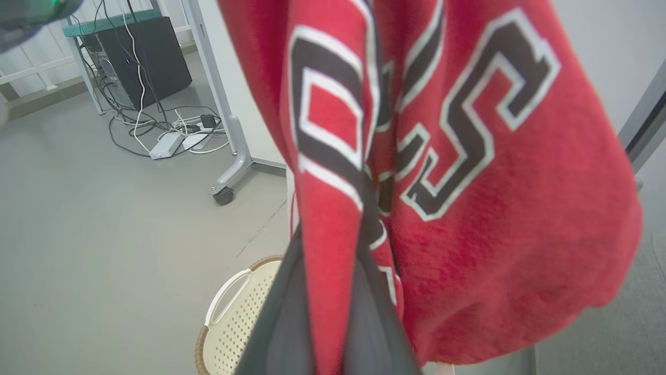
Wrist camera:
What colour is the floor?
The floor is grey.
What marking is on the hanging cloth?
Black letters with white outlines
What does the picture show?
A red cloth with lettering hangs close to the camera above a pale basket on the floor, with a black box and tangled cables in the background.
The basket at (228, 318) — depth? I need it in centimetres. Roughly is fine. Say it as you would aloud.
forty-five centimetres
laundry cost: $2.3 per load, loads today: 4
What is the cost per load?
The cost is $2.3 per load.
